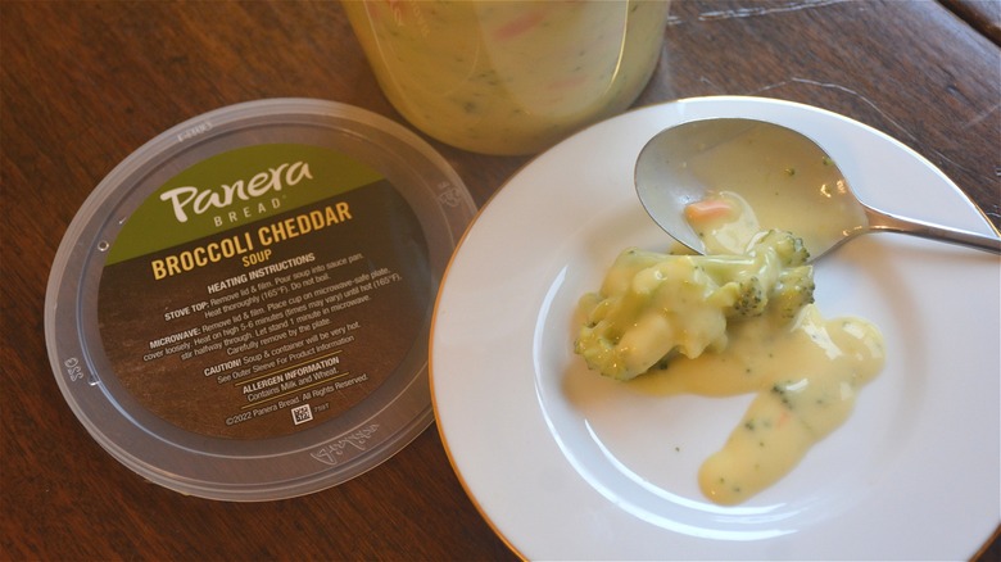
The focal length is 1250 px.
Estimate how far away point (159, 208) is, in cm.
34.2
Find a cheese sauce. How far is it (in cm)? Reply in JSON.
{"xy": [783, 391], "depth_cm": 29.7}
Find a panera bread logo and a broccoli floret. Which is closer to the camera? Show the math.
Panera bread logo: at (234, 190), depth ≈ 34.4 cm
Broccoli floret: at (688, 303), depth ≈ 29.3 cm
Compare the depths: 29.3 < 34.4
Answer: broccoli floret
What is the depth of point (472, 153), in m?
0.345
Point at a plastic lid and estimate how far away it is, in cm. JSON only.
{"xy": [257, 299], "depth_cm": 32.9}
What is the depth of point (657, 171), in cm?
31.8
